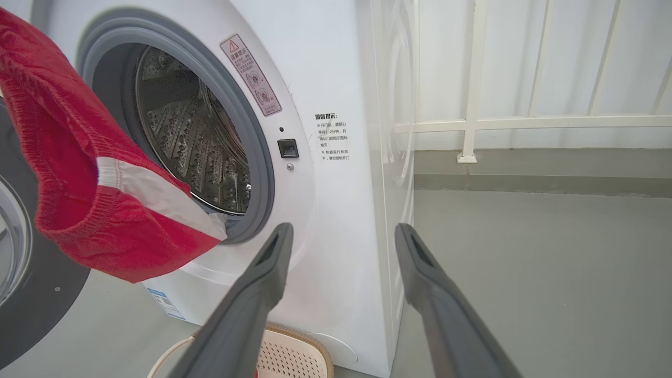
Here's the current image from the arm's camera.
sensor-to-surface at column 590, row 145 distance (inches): 42.2
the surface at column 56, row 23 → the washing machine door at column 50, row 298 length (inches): 17.0
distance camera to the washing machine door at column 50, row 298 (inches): 16.5
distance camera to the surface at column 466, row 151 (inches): 43.4
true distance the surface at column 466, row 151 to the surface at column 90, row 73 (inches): 46.8
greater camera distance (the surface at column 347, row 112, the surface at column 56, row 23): surface at column 56, row 23
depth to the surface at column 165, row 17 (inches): 10.5
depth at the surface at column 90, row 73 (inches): 13.6
